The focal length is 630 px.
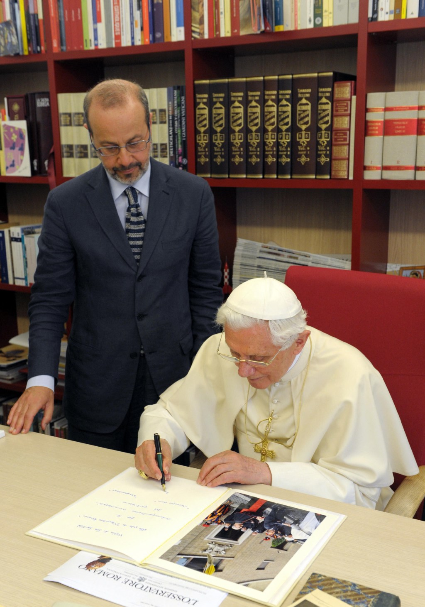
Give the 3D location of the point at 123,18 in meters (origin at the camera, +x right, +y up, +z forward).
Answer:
(-0.37, 1.19, 2.62)

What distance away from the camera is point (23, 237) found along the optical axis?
320cm

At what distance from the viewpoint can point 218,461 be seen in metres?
1.38

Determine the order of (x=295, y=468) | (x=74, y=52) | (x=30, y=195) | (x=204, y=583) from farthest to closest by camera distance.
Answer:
1. (x=30, y=195)
2. (x=74, y=52)
3. (x=295, y=468)
4. (x=204, y=583)

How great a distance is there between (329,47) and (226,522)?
2013 mm

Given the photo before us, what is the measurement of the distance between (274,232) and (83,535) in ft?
6.38

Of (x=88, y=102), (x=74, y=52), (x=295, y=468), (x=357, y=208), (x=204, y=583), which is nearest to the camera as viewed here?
(x=204, y=583)

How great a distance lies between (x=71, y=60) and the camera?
2.86 m

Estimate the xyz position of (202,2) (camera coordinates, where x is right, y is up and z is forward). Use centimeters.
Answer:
(-4, 117, 244)

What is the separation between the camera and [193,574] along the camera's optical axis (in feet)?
3.47

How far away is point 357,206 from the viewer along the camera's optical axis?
91.6 inches

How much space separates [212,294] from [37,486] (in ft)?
3.31

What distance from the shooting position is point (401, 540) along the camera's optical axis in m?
1.16

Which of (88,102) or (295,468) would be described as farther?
(88,102)

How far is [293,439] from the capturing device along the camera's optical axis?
5.53ft

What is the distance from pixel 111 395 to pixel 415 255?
4.53ft

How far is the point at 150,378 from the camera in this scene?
83.9 inches

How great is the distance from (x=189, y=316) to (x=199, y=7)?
123cm

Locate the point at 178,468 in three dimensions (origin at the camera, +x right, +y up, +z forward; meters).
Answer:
(-0.08, -0.39, 1.46)

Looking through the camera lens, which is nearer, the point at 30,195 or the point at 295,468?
the point at 295,468

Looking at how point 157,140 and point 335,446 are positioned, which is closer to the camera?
point 335,446

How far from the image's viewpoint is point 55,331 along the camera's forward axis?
2.04 metres

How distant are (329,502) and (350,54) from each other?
1.91 meters
